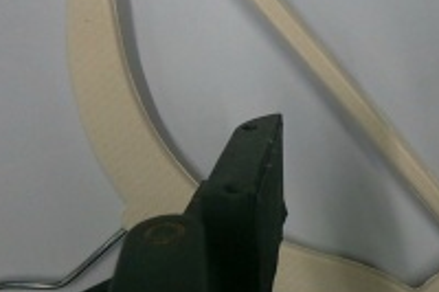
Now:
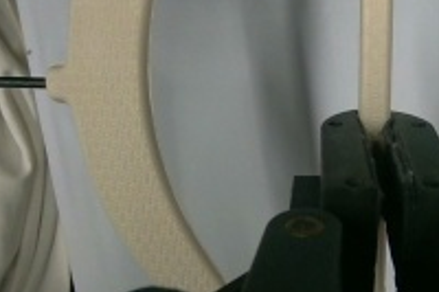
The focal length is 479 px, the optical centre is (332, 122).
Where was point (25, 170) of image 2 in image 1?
out of view
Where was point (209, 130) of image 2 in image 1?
out of view
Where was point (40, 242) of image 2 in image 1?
out of view
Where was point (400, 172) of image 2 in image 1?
on the gripper
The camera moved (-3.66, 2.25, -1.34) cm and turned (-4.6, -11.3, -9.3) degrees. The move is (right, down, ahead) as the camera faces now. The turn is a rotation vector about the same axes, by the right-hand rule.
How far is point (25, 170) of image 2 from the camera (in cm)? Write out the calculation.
Same point in image 1: out of view, so can't triangulate
Estimated depth ≈ 22.6 cm
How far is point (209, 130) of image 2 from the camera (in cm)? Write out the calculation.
Same point in image 1: out of view, so can't triangulate
Estimated depth ≈ 17.4 cm
